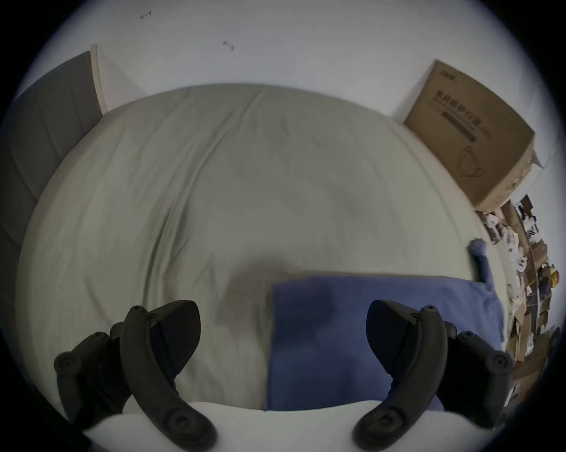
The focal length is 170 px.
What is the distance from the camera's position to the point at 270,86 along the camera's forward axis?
1.541 ft

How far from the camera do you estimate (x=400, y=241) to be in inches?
7.07

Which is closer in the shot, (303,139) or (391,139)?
(303,139)

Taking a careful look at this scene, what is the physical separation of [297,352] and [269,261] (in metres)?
0.078

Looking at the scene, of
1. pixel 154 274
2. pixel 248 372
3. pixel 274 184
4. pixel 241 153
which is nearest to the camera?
pixel 248 372

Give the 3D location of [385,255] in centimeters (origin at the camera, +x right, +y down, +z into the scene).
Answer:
(11.4, 3.3, 16.4)

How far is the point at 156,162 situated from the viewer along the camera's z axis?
7.16 inches

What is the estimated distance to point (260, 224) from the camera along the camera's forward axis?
0.158m

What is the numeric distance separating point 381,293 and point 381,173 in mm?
213

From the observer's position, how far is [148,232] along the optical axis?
5.18 inches

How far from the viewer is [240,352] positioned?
9.7 centimetres

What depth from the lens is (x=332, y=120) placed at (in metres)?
0.350

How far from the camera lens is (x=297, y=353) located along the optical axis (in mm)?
101

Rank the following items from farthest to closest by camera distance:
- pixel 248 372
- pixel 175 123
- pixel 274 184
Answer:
pixel 175 123 > pixel 274 184 > pixel 248 372

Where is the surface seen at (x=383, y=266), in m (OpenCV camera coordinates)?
(0.108, 0.043, 0.156)

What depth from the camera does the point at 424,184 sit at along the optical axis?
0.289m

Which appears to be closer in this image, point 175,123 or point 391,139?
point 175,123

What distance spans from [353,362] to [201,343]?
0.394 ft

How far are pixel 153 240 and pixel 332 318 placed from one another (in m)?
0.176

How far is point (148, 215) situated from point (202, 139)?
0.494 ft

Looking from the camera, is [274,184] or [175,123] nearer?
[274,184]

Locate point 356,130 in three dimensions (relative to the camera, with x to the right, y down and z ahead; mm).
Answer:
(183, -241, 348)

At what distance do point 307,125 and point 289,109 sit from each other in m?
0.095
